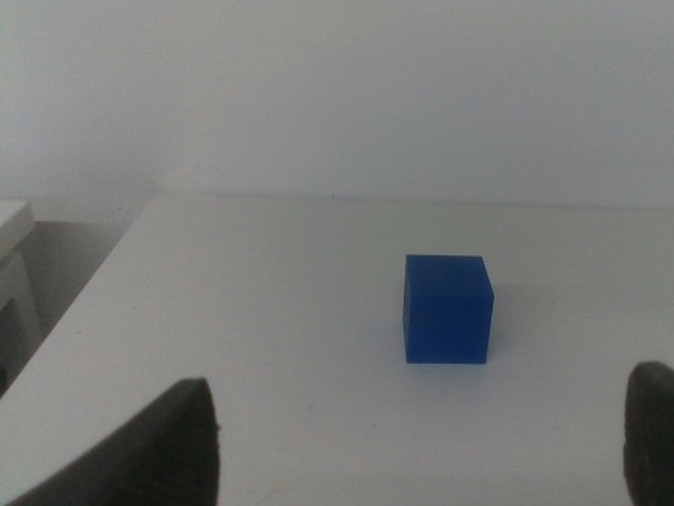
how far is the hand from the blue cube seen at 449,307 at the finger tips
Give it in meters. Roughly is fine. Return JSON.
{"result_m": 0.27}
